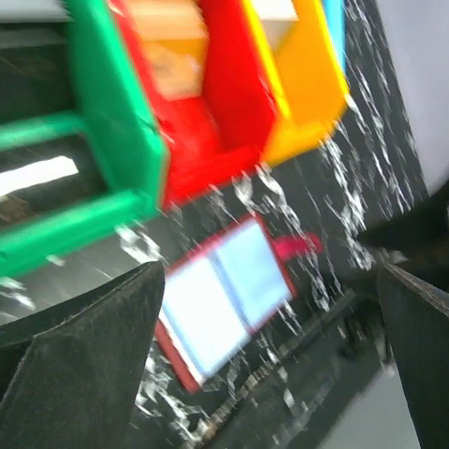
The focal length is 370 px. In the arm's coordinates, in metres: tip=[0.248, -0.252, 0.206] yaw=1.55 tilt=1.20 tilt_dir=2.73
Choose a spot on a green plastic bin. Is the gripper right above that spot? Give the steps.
Green plastic bin: at (111, 112)
Going straight down, the gripper lands at: (98, 278)
Offset right in the image ≈ -0.018 m, after correcting for the viewing angle (in raw pixels, the point is right of the landing spot)
Offset up in the image ≈ 0.112 m
Image right, in the arm's axes = (cos(yaw), sin(yaw)) = (cos(1.55), sin(1.55)) = (0.021, 1.000)
Image up, in the arm's axes = (-sin(yaw), cos(yaw)) = (-1.000, 0.021)
Move = offset right * image right + offset up * image up = -0.018 * (0.021, 1.000) + 0.112 * (-1.000, 0.021) = (-0.112, -0.016) m
New position = tip + move = (0.248, -0.252) + (-0.112, -0.016) = (0.136, -0.268) m
Length of the move = sqrt((-0.112)^2 + (-0.016)^2) = 0.113 m
Lined up (within 0.02 m)? 0.113 >= 0.02, so no
